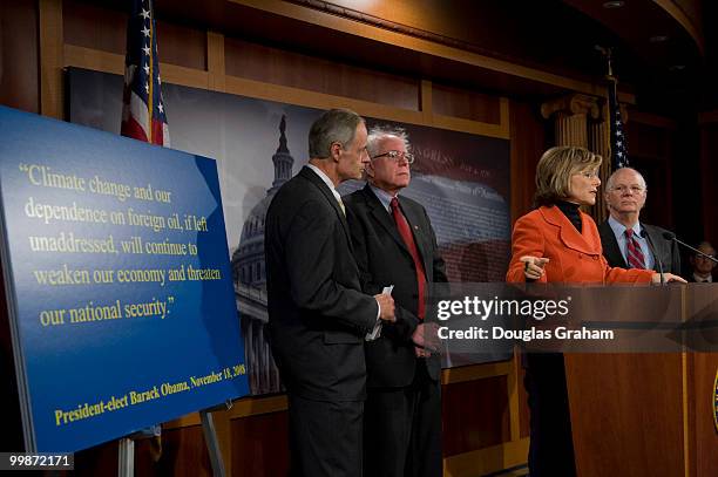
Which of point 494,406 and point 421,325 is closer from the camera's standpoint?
point 421,325

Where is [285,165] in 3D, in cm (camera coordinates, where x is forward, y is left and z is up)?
(355, 34, 33)

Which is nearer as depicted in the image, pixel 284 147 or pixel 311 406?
pixel 311 406

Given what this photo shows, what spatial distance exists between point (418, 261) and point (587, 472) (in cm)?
98

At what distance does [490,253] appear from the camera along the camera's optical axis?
4.61m

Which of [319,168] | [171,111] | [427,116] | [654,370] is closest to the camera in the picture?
[654,370]

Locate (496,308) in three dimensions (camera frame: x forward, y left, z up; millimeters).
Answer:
(2225, -396, -202)

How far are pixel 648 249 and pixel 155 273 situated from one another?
7.54 ft

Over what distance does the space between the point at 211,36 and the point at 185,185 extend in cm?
132

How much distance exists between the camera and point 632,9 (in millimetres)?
4223

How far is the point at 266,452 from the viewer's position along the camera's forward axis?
11.3 feet

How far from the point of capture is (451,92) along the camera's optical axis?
4465 mm

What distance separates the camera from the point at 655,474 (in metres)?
2.14

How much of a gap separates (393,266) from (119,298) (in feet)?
3.86

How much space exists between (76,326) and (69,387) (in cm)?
14

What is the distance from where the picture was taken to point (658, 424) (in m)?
2.14

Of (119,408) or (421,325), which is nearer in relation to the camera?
(119,408)

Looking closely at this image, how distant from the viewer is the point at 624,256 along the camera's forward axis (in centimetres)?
338

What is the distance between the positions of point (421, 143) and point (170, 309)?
2.42 metres

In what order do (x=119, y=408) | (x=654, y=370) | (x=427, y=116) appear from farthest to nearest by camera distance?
(x=427, y=116) > (x=654, y=370) > (x=119, y=408)

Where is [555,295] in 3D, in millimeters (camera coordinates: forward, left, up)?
(2273, -576, -169)

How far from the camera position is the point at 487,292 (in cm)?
238

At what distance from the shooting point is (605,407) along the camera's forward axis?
87.8 inches
